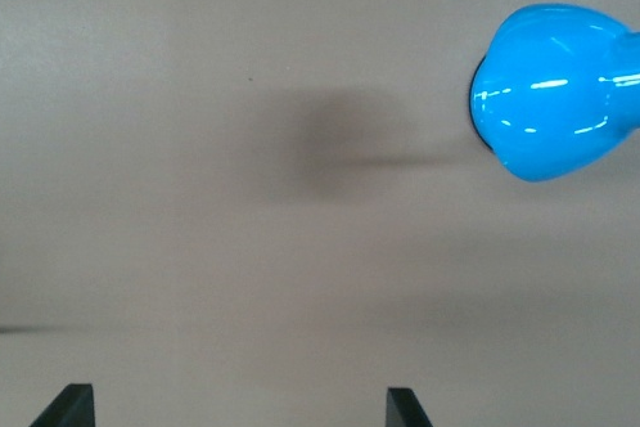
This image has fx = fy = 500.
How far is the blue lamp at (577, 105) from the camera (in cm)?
30.3
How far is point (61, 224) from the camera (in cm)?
56.5
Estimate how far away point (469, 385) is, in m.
0.606
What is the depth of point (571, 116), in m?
0.292
